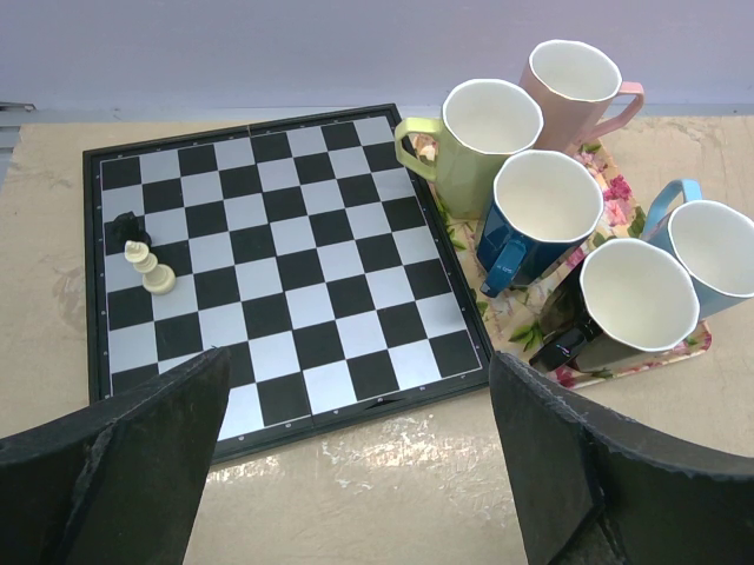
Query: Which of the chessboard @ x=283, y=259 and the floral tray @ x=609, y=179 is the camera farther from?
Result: the floral tray
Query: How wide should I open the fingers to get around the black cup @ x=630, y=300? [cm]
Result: 8.1 cm
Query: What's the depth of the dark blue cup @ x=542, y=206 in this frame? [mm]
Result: 370 mm
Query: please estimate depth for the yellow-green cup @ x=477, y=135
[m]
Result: 0.401 m
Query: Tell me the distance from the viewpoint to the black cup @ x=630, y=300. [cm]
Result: 32.9 cm
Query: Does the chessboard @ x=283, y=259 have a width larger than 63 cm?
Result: no
